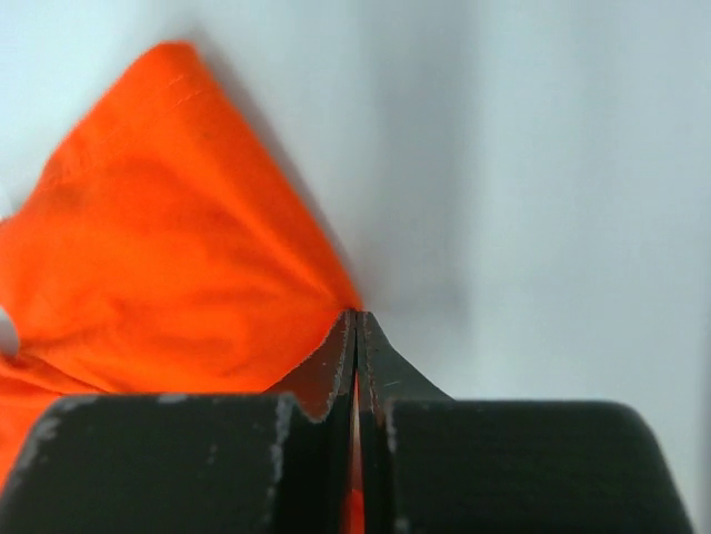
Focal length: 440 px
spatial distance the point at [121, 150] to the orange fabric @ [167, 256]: 4 cm
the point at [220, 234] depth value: 16 cm
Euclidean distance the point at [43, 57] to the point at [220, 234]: 11 cm
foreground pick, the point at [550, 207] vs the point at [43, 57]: The point at [550, 207]
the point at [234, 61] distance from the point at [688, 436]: 20 cm
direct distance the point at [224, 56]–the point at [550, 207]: 12 cm
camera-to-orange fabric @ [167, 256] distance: 16 cm
